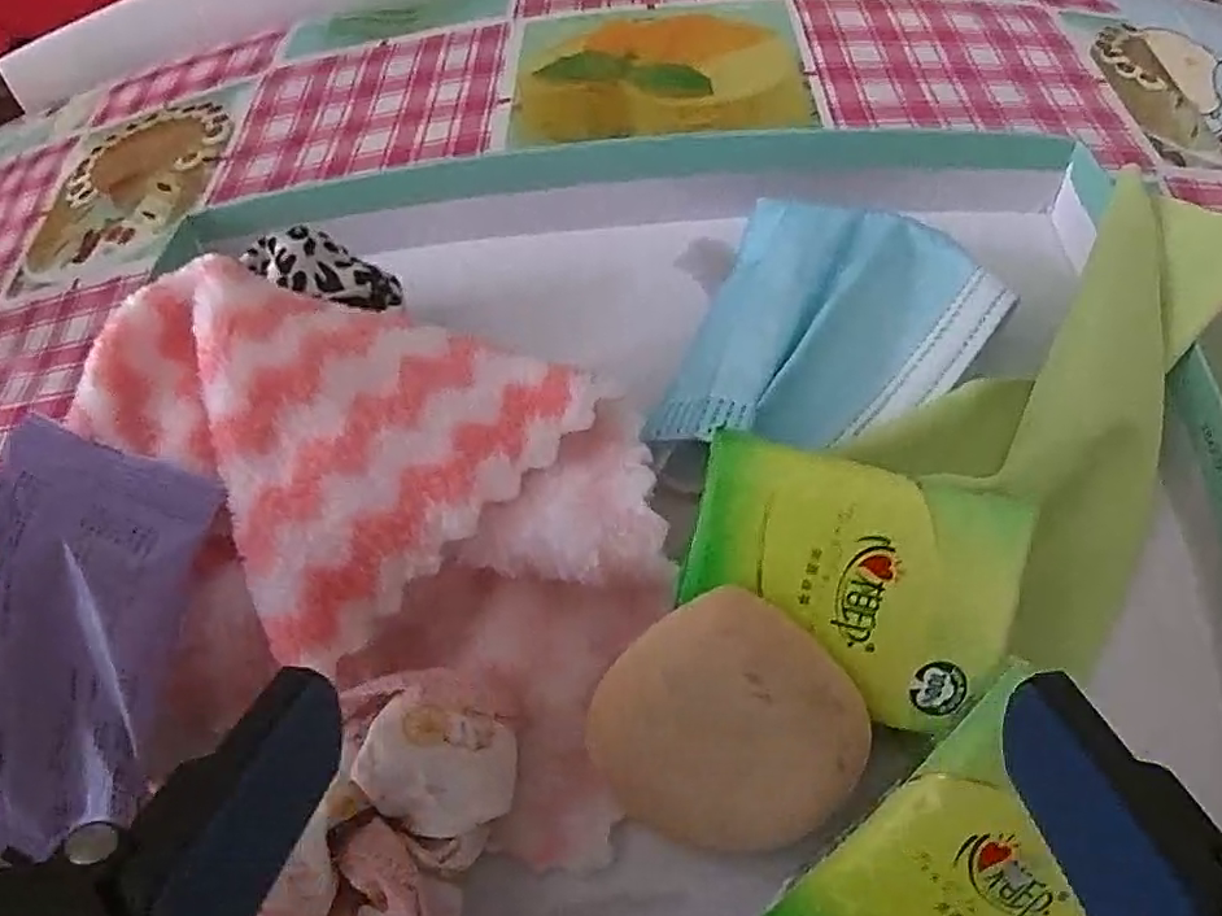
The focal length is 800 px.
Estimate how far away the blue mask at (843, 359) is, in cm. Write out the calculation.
True size ≈ 5.7 cm
Edge pixels: (715, 294), (923, 400)
Apparent size = √((923 - 715)² + (400 - 294)²) = 233 px
Depth = focal length · true size / apparent size = 800 · 5.7 / 233 = 19.6 cm
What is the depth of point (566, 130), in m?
0.27
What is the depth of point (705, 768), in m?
0.13
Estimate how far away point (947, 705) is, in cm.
13.5
